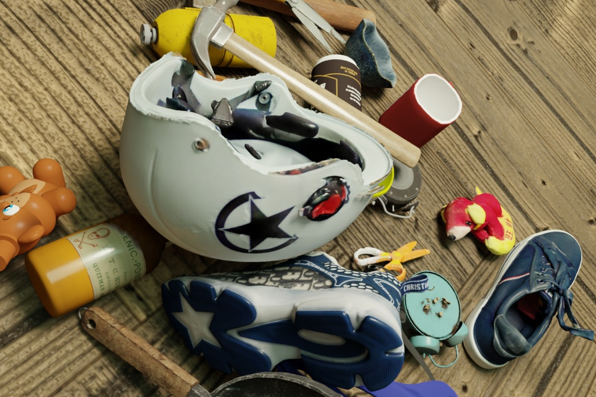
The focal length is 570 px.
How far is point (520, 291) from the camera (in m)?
0.754
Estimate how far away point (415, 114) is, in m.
0.818
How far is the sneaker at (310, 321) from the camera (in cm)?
57.6
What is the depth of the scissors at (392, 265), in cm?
76.3
